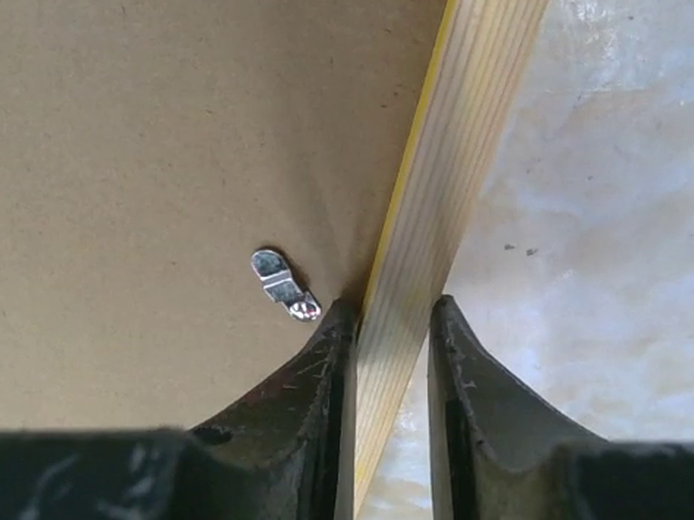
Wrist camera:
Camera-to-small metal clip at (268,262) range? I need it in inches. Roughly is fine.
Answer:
6 inches
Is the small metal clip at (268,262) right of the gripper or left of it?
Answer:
left
